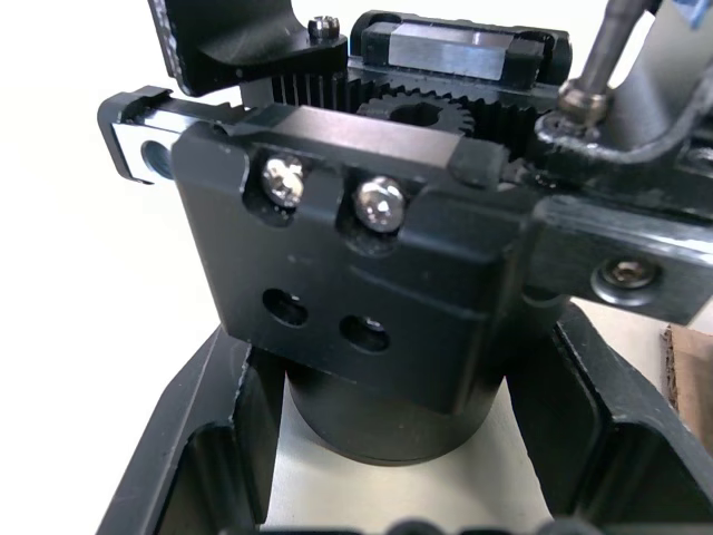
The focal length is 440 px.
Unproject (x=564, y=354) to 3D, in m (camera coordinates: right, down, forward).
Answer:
(0.030, 0.013, 0.063)

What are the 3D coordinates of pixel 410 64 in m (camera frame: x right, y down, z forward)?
(0.008, -0.031, 0.068)

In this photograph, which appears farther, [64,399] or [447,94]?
[64,399]

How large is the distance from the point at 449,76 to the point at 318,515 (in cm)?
7.9

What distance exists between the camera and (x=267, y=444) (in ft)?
0.230

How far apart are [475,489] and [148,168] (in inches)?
3.14

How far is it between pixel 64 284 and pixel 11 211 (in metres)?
0.046

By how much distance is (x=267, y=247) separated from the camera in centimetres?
5.0

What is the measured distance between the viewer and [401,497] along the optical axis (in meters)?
0.082

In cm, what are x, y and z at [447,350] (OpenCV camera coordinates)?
(1.0, 1.0, 4.9)

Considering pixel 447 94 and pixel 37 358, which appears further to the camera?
pixel 37 358

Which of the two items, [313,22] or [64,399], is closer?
[313,22]

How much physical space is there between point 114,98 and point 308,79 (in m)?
0.028

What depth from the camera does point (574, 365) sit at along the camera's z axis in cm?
6.2

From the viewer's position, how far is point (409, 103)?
63 millimetres

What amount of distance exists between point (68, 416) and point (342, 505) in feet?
0.199

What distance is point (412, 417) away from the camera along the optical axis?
0.231ft

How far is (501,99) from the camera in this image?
6.4cm

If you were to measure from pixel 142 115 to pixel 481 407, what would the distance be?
72 millimetres

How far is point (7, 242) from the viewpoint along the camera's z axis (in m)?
0.129

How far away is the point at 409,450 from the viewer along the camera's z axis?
0.079m
